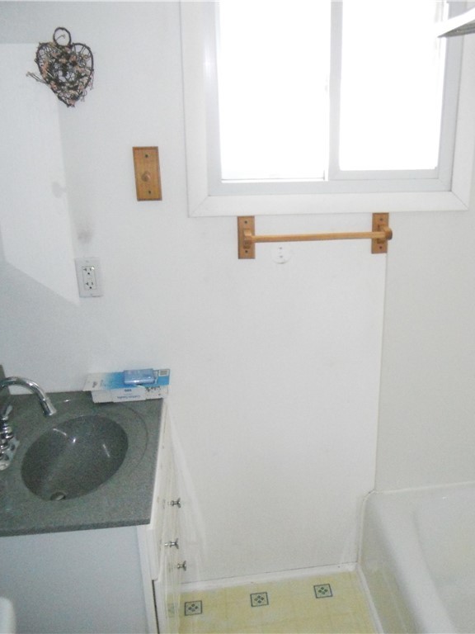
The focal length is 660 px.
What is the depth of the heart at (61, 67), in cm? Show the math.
Opposite edges: (37, 44), (92, 87)
Actual size ≈ 17.6 cm
Size in the image = √((92 - 37)² + (87 - 44)²) = 70 px
Distance from the camera = focal length × actual size / size in the image = 660 × 17.6 / 70 = 165.9 cm
